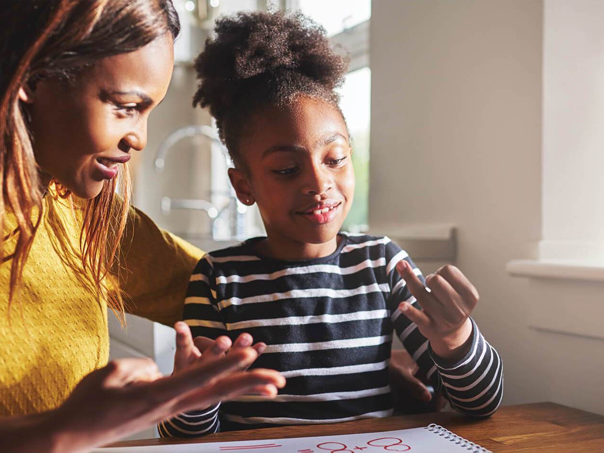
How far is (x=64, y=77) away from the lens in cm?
65

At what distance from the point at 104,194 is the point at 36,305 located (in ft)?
0.51

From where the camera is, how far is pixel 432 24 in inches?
55.7

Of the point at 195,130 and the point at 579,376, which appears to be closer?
the point at 579,376

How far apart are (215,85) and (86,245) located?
12.2 inches

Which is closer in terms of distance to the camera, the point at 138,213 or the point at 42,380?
the point at 42,380

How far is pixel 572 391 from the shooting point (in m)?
1.09

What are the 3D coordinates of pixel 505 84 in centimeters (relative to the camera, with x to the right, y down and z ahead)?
(36, -25, 123)

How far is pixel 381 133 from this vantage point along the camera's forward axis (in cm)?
156

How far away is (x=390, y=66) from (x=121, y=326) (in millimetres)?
913

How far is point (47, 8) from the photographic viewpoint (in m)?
0.63

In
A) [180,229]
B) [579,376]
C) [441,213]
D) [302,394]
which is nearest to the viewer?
[302,394]

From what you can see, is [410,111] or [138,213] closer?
[138,213]

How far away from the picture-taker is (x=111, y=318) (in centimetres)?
148

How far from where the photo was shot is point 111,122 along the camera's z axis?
0.67 metres

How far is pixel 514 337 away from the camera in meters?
1.23

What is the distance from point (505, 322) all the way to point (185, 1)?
1834 millimetres

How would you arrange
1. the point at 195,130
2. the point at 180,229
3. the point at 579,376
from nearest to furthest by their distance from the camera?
the point at 579,376 < the point at 195,130 < the point at 180,229

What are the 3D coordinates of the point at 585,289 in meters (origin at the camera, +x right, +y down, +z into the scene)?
(0.41, 0.09, 1.03)

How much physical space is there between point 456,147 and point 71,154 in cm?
86

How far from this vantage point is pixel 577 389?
1.08 meters

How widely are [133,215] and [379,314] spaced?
0.38 metres

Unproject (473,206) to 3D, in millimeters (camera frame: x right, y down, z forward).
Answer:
(323, -38, 1312)
